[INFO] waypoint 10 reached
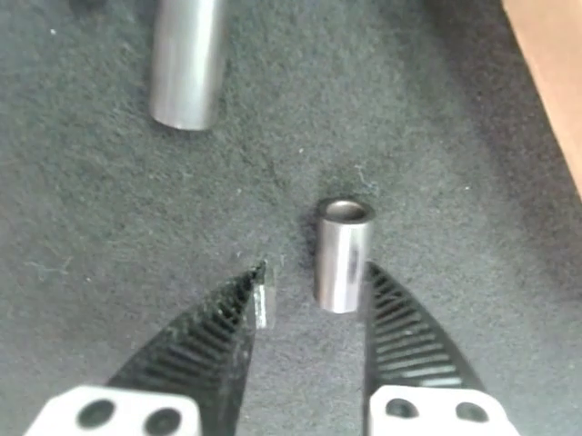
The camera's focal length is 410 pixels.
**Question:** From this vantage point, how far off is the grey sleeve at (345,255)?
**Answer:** 13.3 centimetres

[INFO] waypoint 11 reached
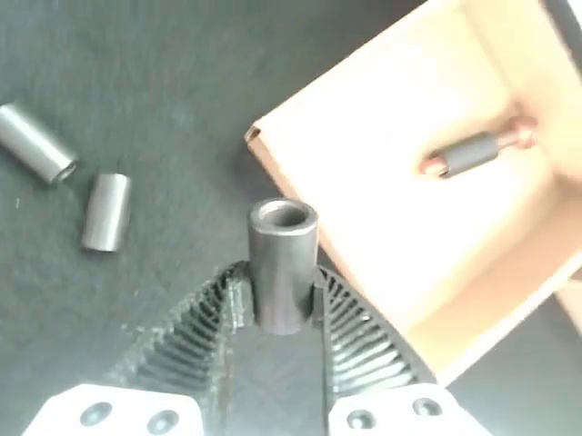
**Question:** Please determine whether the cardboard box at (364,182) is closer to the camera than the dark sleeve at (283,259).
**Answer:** Nope

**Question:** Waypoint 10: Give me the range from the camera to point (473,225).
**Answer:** 14.5 centimetres

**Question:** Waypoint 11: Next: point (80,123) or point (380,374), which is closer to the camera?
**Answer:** Point (380,374)

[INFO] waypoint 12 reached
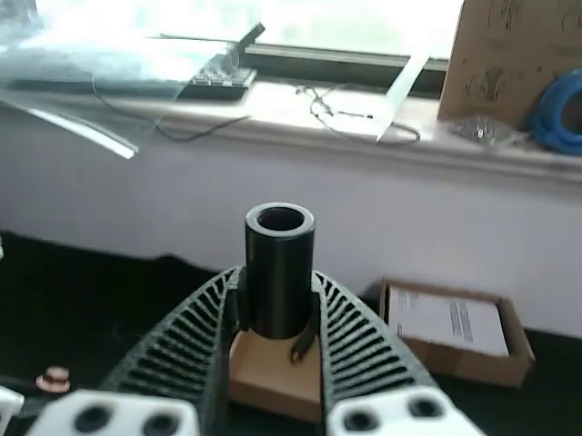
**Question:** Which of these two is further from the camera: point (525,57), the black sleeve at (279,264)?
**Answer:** Point (525,57)

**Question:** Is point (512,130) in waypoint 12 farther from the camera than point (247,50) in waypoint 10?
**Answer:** Yep

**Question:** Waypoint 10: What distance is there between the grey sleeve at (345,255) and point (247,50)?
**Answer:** 7.0 centimetres

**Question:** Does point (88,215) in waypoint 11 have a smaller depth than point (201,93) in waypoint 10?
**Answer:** Nope

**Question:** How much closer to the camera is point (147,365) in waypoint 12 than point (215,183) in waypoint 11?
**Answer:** 11.8 centimetres

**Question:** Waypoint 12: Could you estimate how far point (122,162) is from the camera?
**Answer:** 64.9 centimetres

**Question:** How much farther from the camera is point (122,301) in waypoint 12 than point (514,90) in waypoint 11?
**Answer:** 38.2 centimetres

